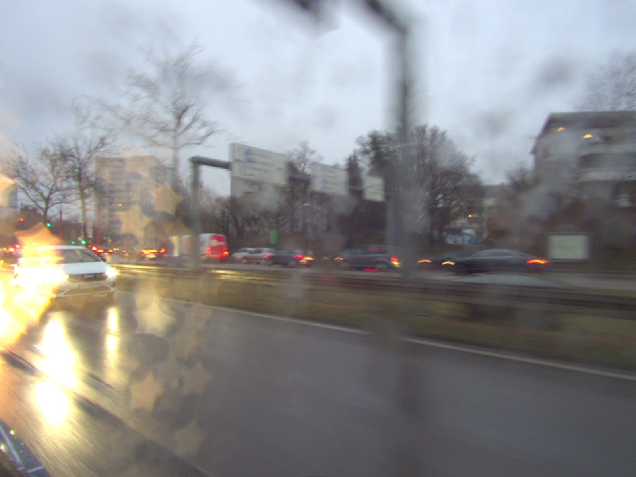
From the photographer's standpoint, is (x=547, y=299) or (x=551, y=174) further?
(x=551, y=174)

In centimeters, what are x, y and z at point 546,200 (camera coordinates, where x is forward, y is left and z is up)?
(3493, -2012, 322)

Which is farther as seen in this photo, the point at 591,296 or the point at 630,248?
the point at 630,248

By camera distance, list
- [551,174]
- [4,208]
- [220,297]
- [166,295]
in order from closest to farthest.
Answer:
[220,297] → [166,295] → [551,174] → [4,208]

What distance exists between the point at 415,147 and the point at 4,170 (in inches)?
1447

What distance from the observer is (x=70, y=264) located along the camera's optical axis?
11.7 m

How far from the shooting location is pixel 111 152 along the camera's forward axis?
2689 centimetres

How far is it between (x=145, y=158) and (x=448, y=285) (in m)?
17.6

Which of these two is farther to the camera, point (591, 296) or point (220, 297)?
point (220, 297)

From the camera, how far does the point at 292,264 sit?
28273mm

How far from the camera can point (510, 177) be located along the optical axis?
37924 mm

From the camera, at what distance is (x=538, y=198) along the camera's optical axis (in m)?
37.5

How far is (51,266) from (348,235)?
33.5 meters

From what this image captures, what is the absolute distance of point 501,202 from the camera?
38.5 metres

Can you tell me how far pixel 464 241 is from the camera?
67429 mm

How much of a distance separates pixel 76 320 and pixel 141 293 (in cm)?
180

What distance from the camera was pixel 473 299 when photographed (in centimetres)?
648

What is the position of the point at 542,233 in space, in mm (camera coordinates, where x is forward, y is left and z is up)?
(32567, -18428, 390)

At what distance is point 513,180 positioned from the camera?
3907 cm

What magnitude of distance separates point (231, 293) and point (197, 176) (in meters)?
12.6

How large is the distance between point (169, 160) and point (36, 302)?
9.86 m

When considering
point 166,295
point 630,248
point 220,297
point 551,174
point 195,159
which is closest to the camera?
point 220,297

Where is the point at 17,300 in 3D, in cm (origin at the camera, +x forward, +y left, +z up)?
(1119, 848, -170)
